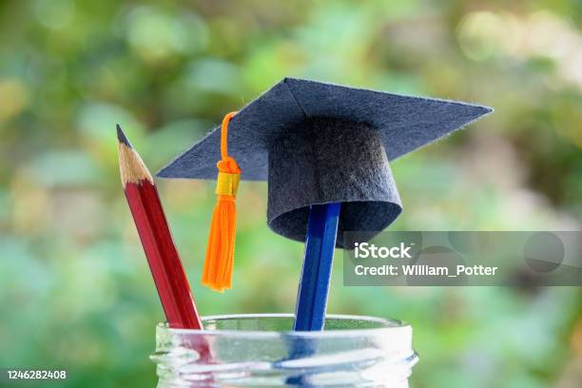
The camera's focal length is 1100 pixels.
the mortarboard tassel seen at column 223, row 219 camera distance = 0.29 m
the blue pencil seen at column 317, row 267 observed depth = 0.26 m
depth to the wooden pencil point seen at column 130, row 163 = 0.26 m
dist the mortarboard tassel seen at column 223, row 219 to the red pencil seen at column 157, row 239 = 0.04 m
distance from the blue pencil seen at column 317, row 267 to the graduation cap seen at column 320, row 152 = 0.03 m
